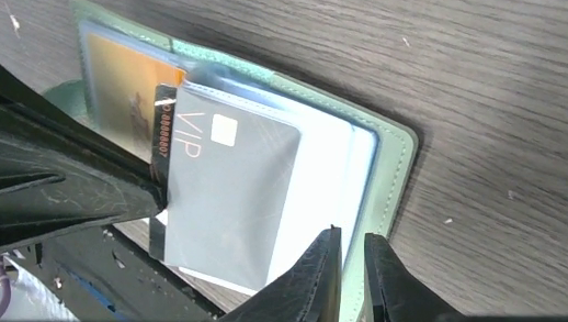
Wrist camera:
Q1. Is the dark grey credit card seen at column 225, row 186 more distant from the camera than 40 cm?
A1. no

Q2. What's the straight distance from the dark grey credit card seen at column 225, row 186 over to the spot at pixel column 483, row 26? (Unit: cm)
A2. 10.8

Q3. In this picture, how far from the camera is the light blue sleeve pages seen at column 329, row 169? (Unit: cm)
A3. 16.6

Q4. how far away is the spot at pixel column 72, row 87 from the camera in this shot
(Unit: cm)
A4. 23.8

